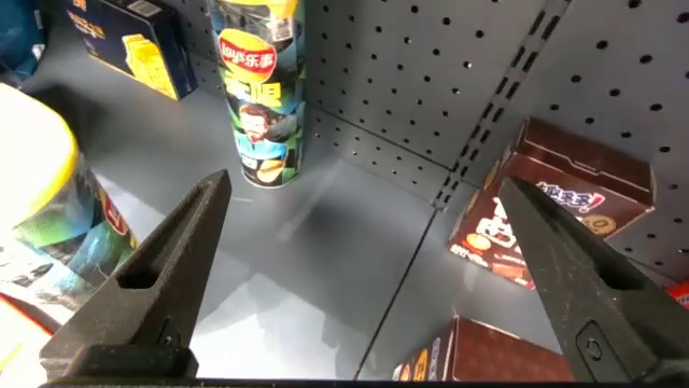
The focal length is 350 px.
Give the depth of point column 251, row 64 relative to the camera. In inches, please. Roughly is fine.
10 in
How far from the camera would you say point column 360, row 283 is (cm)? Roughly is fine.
33 cm
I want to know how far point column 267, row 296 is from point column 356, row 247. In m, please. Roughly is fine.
0.10 m
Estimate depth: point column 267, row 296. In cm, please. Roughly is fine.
32 cm
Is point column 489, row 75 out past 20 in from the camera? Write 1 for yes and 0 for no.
0
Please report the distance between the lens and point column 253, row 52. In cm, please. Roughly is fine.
25 cm
